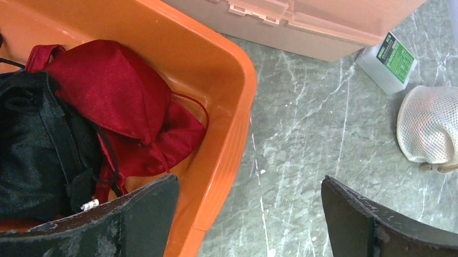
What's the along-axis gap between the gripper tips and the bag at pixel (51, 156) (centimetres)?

Something like 6 centimeters.

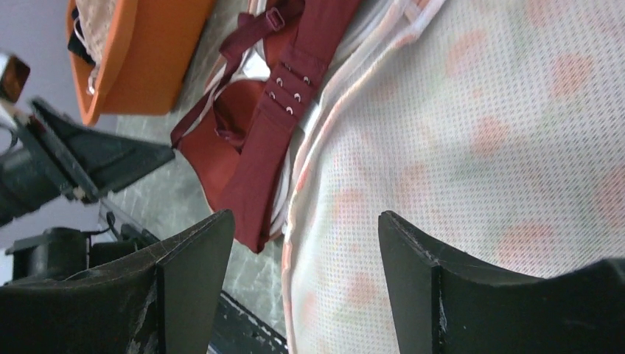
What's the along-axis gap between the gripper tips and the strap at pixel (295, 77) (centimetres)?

Something like 12 centimeters.

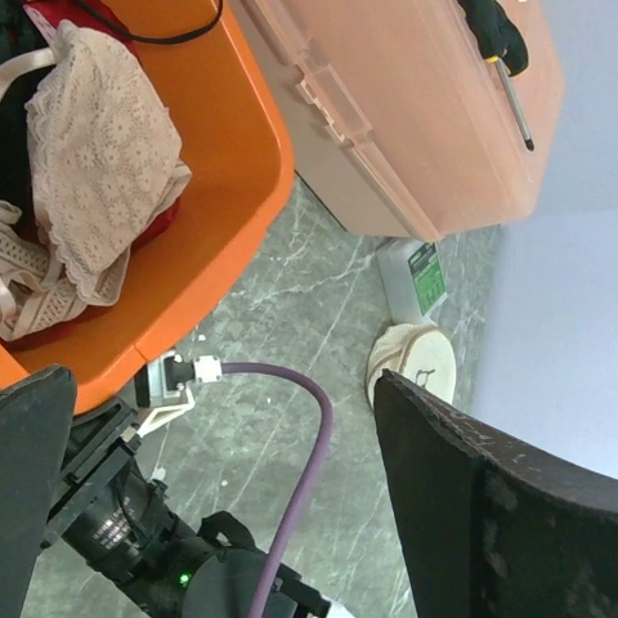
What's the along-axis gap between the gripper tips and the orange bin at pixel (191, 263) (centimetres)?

Something like 18 centimeters.

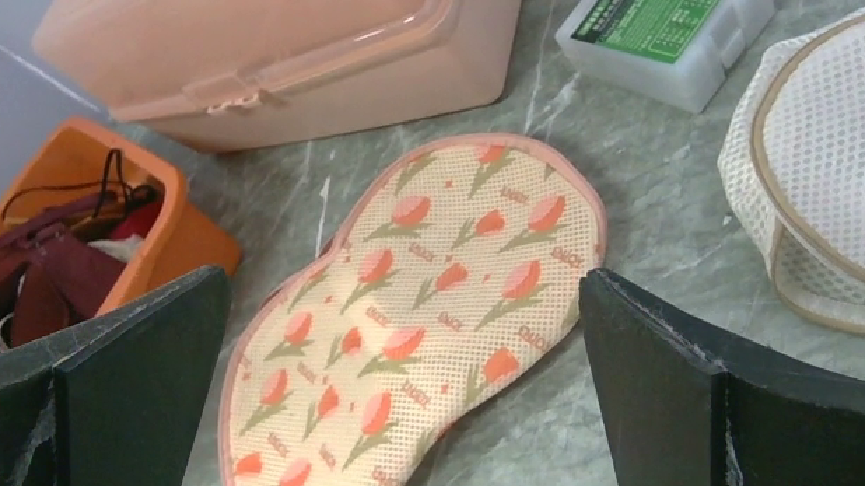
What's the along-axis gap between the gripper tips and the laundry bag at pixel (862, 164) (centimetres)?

Something like 11 centimeters.

